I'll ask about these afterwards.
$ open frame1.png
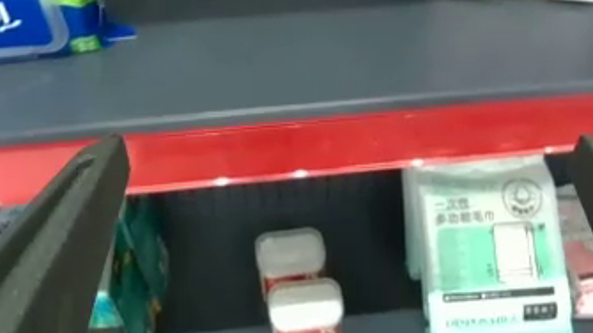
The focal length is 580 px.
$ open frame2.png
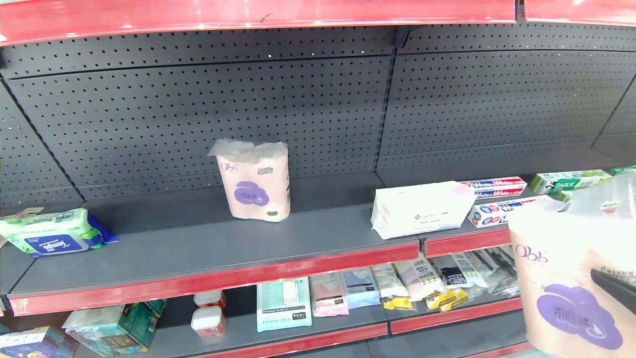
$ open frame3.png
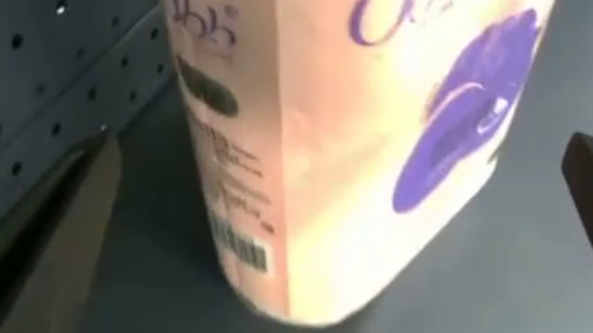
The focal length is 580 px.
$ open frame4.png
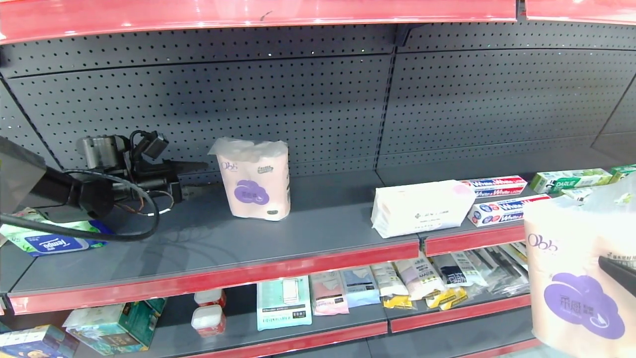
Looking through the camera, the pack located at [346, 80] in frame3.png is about 0.135 m away.
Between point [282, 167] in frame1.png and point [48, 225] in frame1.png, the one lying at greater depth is point [282, 167] in frame1.png.
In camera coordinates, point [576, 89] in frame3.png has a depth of 0.325 m.
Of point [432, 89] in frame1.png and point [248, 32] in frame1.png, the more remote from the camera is point [248, 32] in frame1.png.
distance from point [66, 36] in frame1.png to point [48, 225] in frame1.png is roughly 0.405 m
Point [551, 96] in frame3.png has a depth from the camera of 0.323 m.
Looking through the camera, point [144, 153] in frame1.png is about 0.398 m away.
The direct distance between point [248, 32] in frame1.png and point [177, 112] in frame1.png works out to 0.116 m.
